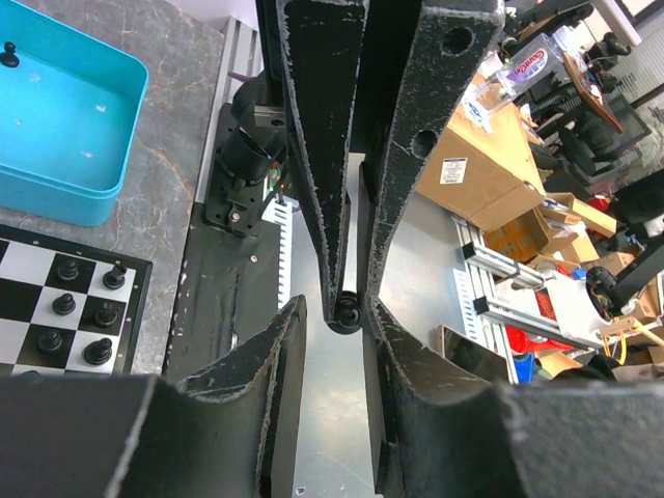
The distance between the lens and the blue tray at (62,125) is 409 mm.
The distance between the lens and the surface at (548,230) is 2121 mm.
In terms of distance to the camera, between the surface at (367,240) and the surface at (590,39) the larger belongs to the surface at (590,39).
